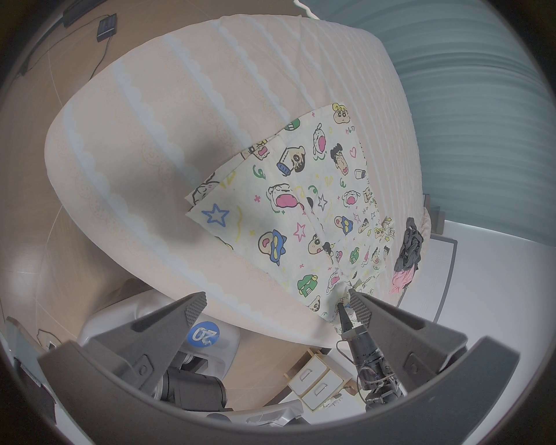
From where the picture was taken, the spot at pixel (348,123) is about ten inches away.
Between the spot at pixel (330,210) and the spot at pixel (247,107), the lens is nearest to the spot at pixel (247,107).
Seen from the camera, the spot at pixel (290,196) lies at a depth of eight inches.
